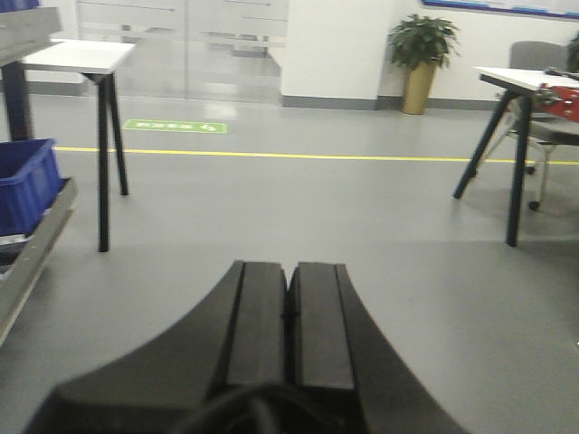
- point <547, 402> vs point <469, 331> farther: Point <469, 331>
- depth of point <349, 203>: 241 cm
- straight-line distance point <469, 331> to point <240, 344>: 162 cm
